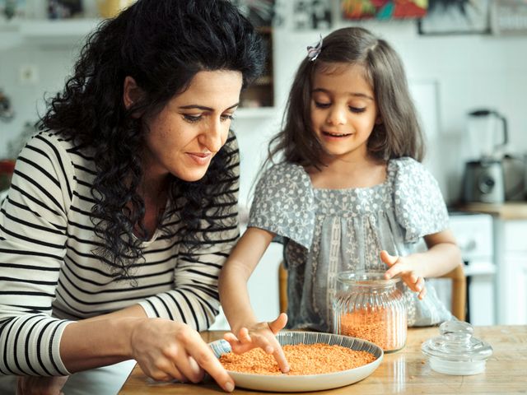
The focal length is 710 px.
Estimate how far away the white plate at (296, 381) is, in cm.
96.8
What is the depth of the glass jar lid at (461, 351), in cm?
104.8
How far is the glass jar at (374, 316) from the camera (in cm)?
117.6
